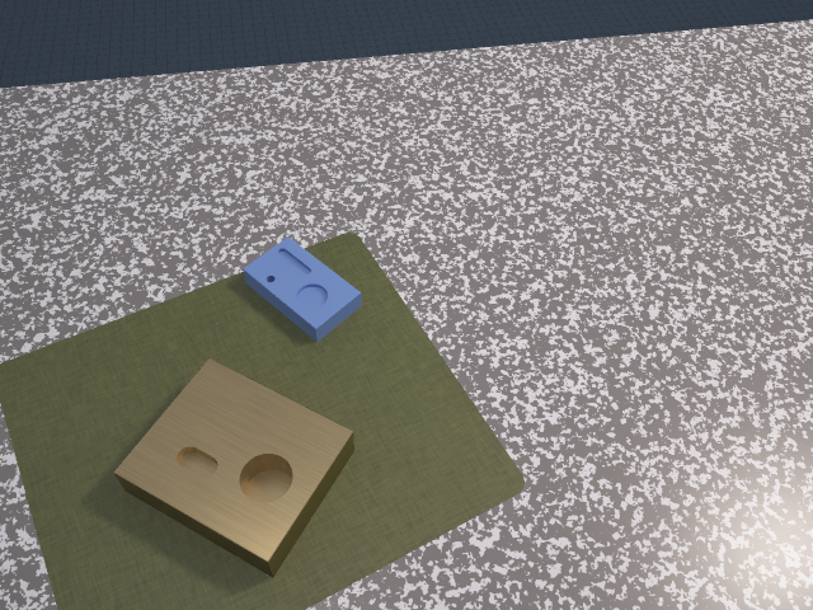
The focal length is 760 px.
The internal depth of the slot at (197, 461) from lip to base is 0.009 meters.
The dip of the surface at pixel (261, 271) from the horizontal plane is 1°.
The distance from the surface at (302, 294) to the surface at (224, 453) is 0.159 meters.
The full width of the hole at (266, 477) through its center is 0.036 meters.
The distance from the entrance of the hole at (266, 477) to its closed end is 0.026 meters.
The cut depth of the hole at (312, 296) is 0.004 meters.
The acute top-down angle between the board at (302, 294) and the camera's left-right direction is 42°.
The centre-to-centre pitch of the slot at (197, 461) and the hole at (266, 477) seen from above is 0.050 meters.
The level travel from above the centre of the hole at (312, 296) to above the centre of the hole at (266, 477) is 0.167 meters.
